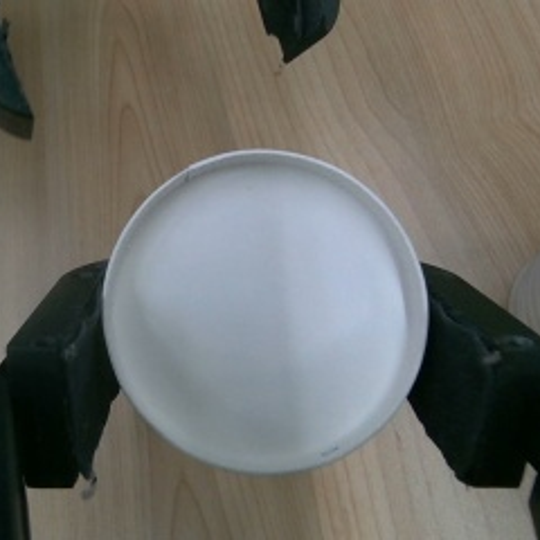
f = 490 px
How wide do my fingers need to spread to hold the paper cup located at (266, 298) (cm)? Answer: about 5.4 cm
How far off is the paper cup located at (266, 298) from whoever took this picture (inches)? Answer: about 3.3 in
